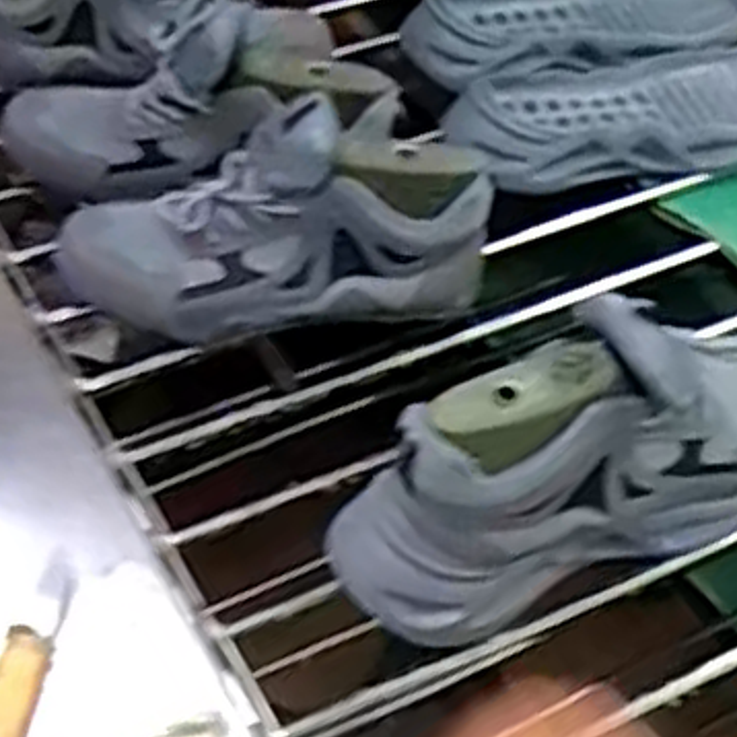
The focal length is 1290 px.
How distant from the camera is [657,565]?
768mm

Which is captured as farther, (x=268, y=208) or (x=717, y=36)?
(x=717, y=36)

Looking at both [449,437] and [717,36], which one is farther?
[717,36]

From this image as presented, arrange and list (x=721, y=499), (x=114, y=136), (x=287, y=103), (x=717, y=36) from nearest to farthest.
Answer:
(x=721, y=499) → (x=287, y=103) → (x=114, y=136) → (x=717, y=36)

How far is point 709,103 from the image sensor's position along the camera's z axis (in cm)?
108.9

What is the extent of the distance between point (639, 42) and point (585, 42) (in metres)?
0.050

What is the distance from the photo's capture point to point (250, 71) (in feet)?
3.005

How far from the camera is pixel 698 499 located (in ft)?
2.459

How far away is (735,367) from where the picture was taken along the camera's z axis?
0.735 m

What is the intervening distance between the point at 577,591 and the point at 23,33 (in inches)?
25.03

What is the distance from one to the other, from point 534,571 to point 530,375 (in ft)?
0.400

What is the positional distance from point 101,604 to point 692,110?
667 mm

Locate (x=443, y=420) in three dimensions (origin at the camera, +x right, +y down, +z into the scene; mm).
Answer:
(38, 27, 653)

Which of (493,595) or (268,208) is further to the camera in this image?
(268,208)

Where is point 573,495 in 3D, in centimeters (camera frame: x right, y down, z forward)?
(11.0, 6.8, 69.3)

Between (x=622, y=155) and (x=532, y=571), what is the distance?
442mm

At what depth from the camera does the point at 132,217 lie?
0.870 m

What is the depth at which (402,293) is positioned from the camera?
0.884m

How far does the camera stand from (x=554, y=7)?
1.190 meters

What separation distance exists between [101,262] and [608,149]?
1.387ft

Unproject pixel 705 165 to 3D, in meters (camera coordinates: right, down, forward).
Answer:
(0.272, -0.164, 1.045)

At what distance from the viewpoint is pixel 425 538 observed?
0.696 metres

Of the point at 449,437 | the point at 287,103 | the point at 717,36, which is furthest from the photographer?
the point at 717,36
